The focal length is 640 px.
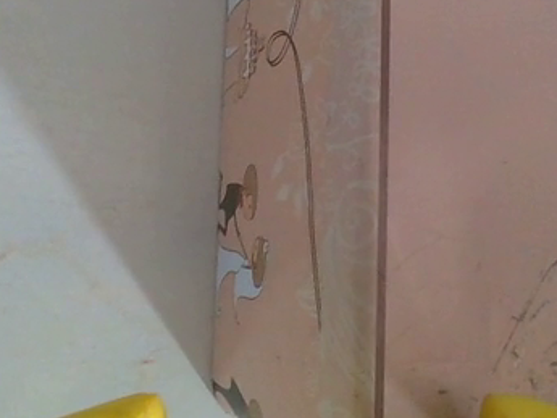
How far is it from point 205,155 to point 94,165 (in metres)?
0.028

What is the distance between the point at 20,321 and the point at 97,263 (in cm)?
2.2

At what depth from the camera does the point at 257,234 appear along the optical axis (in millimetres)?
136

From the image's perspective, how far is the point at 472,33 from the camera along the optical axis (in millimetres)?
101

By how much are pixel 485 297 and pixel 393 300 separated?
0.056 ft

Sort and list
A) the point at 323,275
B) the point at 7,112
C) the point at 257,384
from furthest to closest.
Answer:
the point at 7,112
the point at 257,384
the point at 323,275

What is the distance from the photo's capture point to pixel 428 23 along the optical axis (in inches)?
3.85

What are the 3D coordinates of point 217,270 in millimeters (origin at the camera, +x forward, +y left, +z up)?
(169, 16, -16)

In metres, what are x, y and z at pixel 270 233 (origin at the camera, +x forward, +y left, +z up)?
(0.128, 0.002, -0.005)

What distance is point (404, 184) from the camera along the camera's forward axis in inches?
3.72

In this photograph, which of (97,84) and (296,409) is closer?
(296,409)

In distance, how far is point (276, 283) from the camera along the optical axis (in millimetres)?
124

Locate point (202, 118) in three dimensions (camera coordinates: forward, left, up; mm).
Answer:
(170, 20, 24)

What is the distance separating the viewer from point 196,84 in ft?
0.555

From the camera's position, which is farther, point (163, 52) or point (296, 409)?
point (163, 52)

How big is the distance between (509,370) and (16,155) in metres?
0.118

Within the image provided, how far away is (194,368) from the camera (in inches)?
6.54

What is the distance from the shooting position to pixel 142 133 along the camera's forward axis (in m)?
0.164

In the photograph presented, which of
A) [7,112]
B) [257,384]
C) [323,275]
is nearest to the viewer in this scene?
[323,275]

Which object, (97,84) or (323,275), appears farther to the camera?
(97,84)

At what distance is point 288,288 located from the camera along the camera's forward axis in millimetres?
117

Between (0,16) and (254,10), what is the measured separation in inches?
2.38
